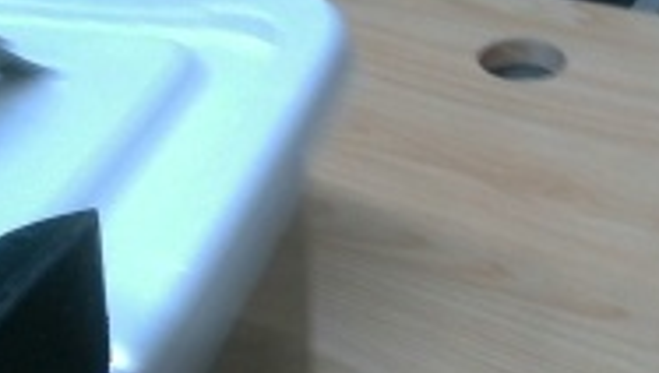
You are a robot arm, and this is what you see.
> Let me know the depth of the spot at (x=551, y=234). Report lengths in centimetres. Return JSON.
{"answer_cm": 32.9}
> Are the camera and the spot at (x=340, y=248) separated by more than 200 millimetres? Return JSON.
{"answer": true}
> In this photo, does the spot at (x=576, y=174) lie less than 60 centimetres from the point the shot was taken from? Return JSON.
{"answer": true}
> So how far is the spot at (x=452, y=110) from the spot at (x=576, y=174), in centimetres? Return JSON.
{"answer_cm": 7.9}
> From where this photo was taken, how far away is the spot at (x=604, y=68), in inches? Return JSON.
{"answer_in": 17.0}
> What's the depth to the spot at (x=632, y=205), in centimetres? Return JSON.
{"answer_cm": 33.9}
